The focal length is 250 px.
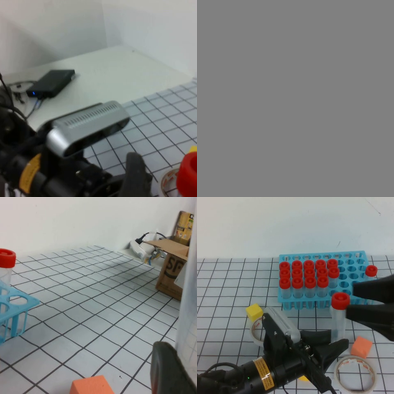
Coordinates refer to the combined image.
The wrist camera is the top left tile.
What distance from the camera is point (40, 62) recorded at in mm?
1138

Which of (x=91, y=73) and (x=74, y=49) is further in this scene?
(x=74, y=49)

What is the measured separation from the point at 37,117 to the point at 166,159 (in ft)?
1.254

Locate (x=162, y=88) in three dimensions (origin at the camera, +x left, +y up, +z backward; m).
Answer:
(-0.186, 0.031, -0.729)

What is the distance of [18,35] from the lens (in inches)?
41.57

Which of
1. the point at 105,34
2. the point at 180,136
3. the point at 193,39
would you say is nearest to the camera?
the point at 180,136

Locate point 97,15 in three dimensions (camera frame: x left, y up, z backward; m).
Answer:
(0.005, 0.388, -1.167)

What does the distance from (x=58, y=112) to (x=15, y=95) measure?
0.228 meters

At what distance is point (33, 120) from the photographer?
68.9cm

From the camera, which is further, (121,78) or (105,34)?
(105,34)

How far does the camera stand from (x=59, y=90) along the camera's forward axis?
819mm

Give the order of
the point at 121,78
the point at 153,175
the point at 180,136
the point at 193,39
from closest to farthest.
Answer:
the point at 153,175 < the point at 180,136 < the point at 193,39 < the point at 121,78

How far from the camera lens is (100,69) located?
93.4 cm

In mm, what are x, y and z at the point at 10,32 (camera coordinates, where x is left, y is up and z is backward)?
(366, 276, -1041)

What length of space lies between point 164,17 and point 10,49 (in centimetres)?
64.8

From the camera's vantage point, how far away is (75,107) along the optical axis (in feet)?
2.346

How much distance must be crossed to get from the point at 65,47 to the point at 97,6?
0.234 metres

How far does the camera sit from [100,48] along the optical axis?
4.078ft

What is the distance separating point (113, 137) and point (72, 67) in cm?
51.3

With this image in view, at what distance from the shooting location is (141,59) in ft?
3.113

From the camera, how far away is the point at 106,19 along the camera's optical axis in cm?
121.5

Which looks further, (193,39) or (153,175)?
(193,39)

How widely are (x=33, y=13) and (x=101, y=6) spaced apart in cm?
31.3
